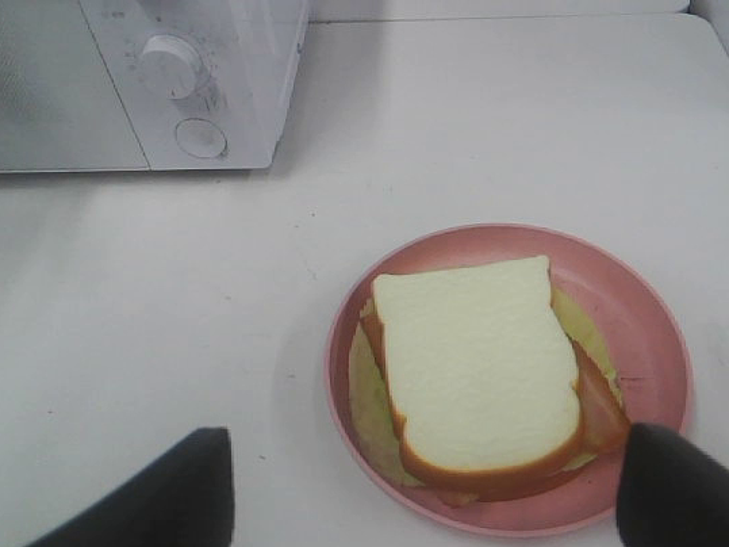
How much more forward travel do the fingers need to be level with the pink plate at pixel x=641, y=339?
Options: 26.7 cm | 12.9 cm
26.7 cm
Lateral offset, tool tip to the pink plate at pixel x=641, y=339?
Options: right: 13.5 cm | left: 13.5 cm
right: 13.5 cm
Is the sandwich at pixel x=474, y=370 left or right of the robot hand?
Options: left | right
right
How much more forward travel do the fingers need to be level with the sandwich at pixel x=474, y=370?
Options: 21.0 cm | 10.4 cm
21.0 cm
